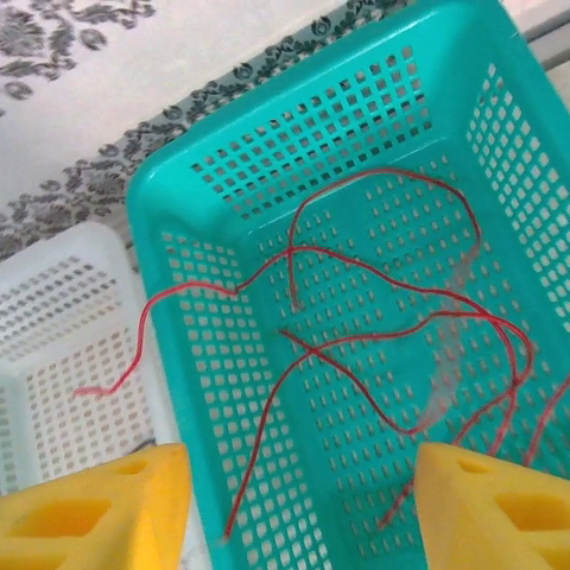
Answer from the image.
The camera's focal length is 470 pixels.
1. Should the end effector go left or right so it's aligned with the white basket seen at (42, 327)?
Pretty sure it's left.
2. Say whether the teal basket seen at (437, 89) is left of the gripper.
Nope.
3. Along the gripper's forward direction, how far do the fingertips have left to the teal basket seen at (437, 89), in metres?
About 0.279 metres, forward only.
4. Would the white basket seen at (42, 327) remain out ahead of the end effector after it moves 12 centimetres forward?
Yep.
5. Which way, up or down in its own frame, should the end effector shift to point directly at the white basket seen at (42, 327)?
Shift down.
